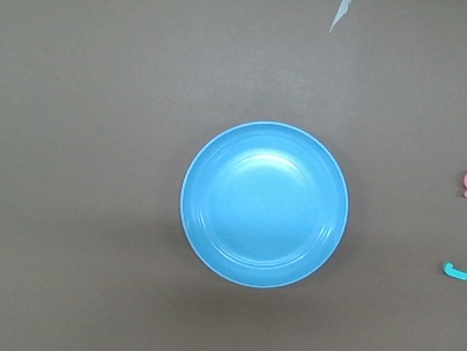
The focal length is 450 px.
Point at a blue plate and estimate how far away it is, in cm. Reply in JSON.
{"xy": [262, 204], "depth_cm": 54.5}
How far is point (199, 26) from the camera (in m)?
0.519
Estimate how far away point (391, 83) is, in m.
0.531
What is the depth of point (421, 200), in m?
0.553
